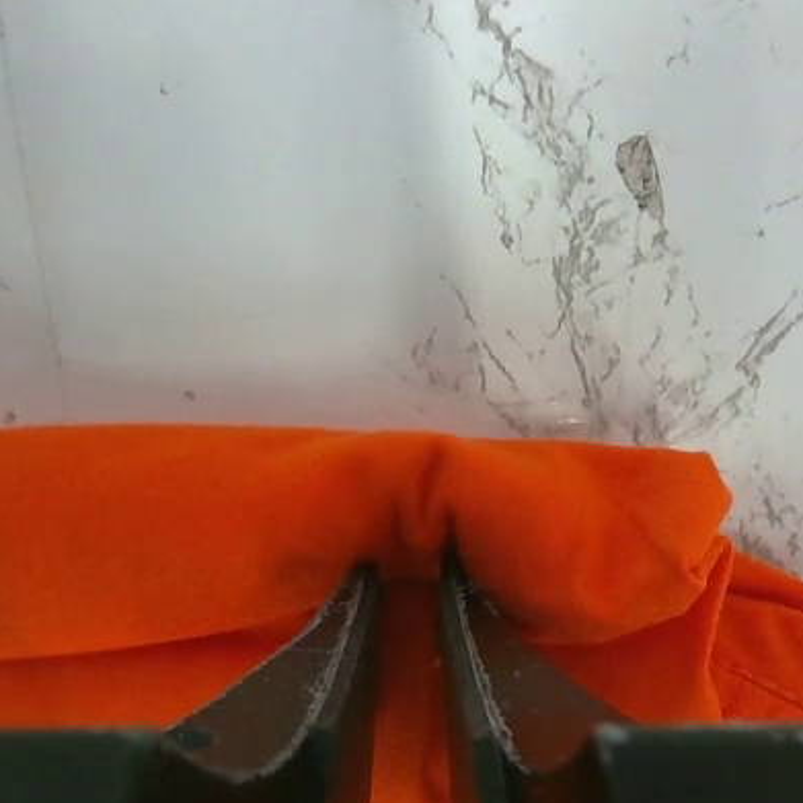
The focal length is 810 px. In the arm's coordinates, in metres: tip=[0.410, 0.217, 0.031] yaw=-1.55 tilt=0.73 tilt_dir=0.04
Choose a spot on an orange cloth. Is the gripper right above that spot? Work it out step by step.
Orange cloth: pixel (97, 574)
Spot straight below the gripper: (408, 583)
Error right in the picture ~ -0.051 m
Error up in the picture ~ 0.006 m
Picture right, in the arm's axes = (cos(yaw), sin(yaw)) = (cos(-1.55), sin(-1.55)) = (0.021, -1.000)
Picture up, in the arm's axes = (-sin(yaw), cos(yaw)) = (1.000, 0.021)
Move = error right * picture right + error up * picture up = -0.051 * (0.021, -1.000) + 0.006 * (1.000, 0.021) = (0.005, 0.051) m
New position = tip + move = (0.410, 0.217) + (0.005, 0.051) = (0.415, 0.268) m
Length of the move = sqrt(0.005**2 + 0.051**2) = 0.051 m
Lined up (within 0.02 m)? 0.051 >= 0.02, so no
